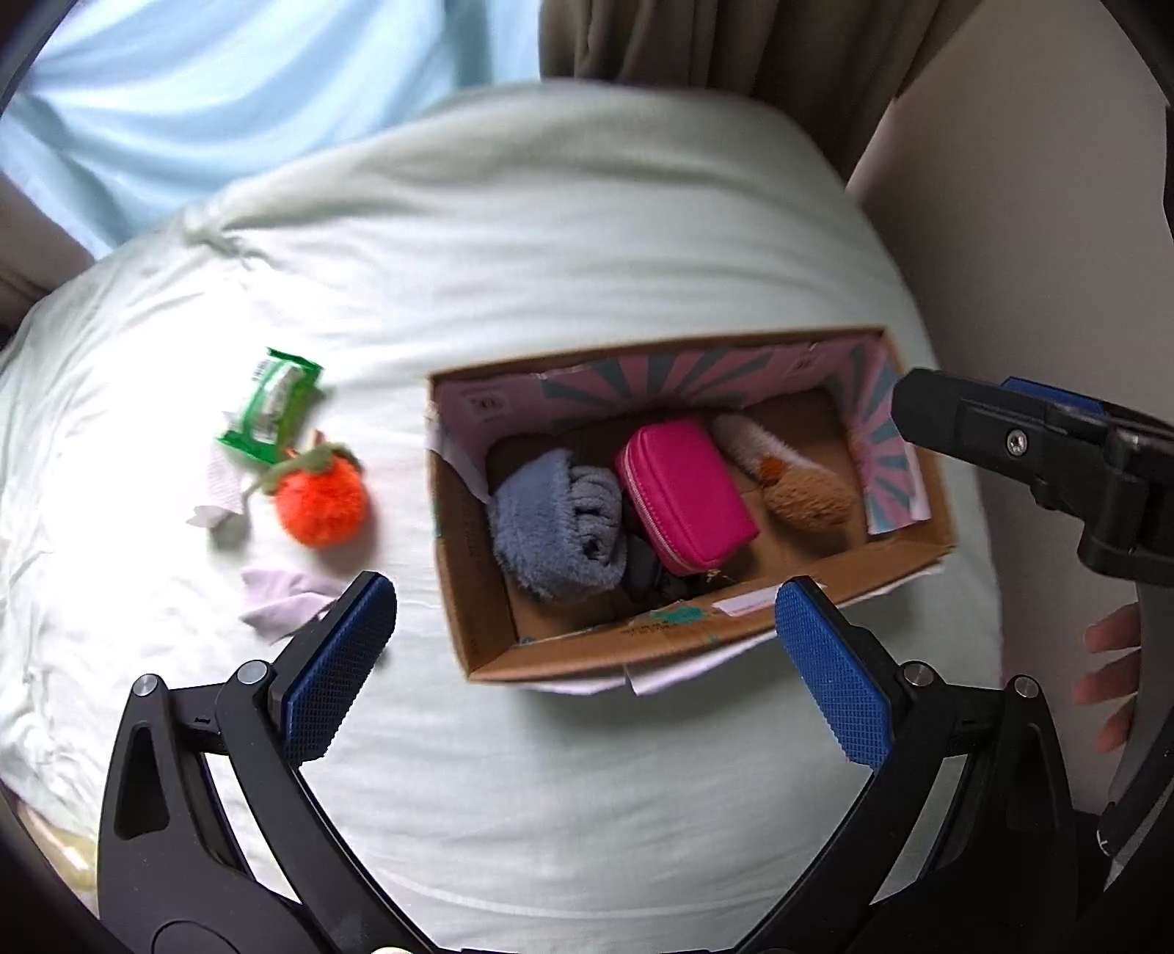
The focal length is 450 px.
<question>Should a rope on the cardboard box at (821,389) be pulled rightwards to centre it in the frame?</question>
<answer>No</answer>
<question>For a product photo, which of the cardboard box at (821,389) or the green wipes pack at (266,422) would need the bigger light tent?</question>
<answer>The cardboard box</answer>
<question>A tally swapped the sizes of the two items. Which item, the cardboard box at (821,389) or the green wipes pack at (266,422), did it record as the small one?</question>
<answer>The cardboard box</answer>
<question>Suppose something hits the green wipes pack at (266,422) on the side next to the pink zip pouch at (674,475). Does the green wipes pack at (266,422) move left or right in the image?</question>
<answer>Left</answer>
